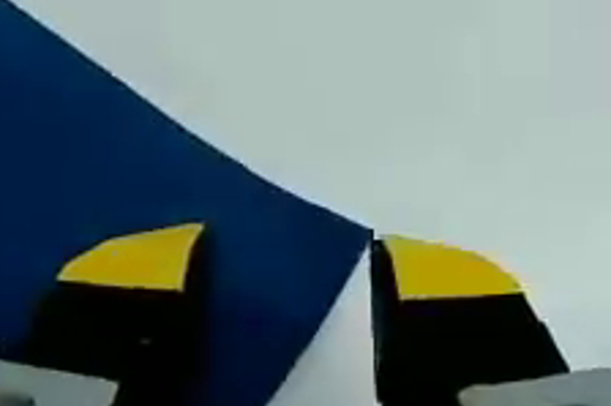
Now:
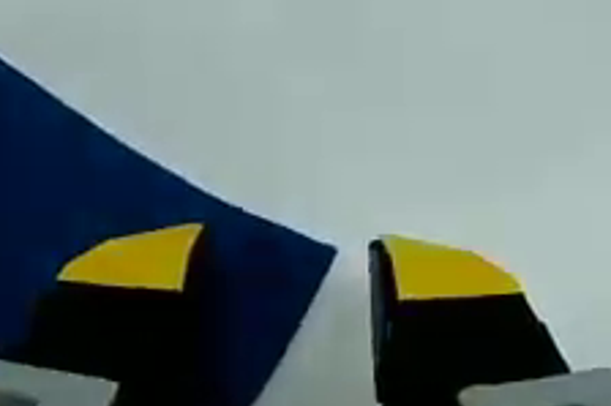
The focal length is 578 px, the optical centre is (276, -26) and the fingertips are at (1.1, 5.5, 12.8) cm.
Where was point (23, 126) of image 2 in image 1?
[95, 111]
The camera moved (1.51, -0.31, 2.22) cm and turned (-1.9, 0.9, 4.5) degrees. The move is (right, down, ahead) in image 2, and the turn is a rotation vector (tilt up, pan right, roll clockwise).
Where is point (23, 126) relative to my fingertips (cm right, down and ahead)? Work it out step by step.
In image 1: (95, 111)
Lens distortion: too large to triangulate
Depth by eye ≈ 14.6 cm
Right of the camera ≈ -7.1 cm
Down from the camera ≈ 4.3 cm
From the fingertips = (right, down, depth) - fingertips = (-7.1, 4.3, 14.6) - (1.1, 5.5, 12.8) = (-8.2, -1.2, 1.8) cm
Between the fingers? no
